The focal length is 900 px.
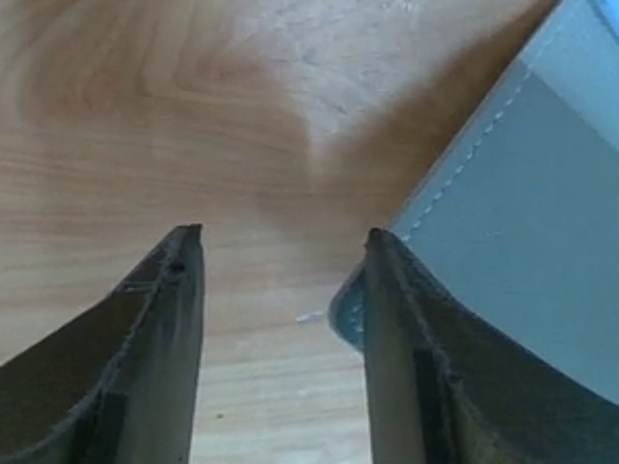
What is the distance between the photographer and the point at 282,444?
19.7cm

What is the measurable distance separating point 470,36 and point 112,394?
0.354ft

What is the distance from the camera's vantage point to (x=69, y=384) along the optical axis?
0.084 m

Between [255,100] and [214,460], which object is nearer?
[255,100]

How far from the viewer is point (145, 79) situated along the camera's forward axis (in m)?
0.152

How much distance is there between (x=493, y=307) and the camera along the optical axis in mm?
158

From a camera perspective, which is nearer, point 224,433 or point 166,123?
point 166,123

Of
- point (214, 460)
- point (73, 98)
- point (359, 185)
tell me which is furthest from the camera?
point (214, 460)

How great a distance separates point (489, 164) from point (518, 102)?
13mm

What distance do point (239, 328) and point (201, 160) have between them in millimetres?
37

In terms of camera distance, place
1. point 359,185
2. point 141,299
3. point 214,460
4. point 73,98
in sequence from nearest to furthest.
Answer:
point 141,299, point 73,98, point 359,185, point 214,460

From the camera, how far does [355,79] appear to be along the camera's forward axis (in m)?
0.162

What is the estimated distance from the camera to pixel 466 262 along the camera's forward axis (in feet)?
0.515

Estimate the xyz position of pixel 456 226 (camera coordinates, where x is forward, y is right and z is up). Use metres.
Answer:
(0.157, 0.025, 0.001)

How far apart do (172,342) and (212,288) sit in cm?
7.4

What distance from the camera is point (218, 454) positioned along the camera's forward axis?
19.3 centimetres

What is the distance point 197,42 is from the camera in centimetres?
15.1

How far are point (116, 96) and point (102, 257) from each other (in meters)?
0.031

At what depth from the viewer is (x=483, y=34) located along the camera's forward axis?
16.4 centimetres

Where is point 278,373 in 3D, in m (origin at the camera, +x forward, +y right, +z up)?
(0.188, -0.007, -0.029)

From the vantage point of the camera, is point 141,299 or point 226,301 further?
point 226,301

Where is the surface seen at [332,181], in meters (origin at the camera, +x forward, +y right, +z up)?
(0.170, 0.004, 0.010)

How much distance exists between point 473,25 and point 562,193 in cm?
3.5
